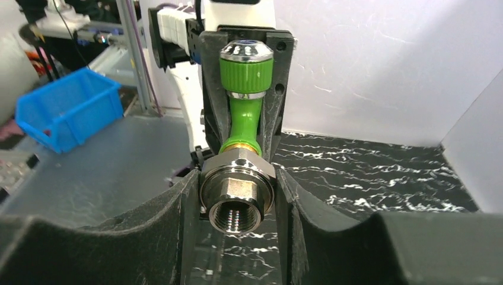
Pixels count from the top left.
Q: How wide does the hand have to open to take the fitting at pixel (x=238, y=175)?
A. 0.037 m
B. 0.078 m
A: A
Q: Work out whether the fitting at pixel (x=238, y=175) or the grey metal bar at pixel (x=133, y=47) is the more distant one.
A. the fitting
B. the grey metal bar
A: B
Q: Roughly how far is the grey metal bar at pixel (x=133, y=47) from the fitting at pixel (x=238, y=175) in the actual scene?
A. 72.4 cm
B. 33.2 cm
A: A
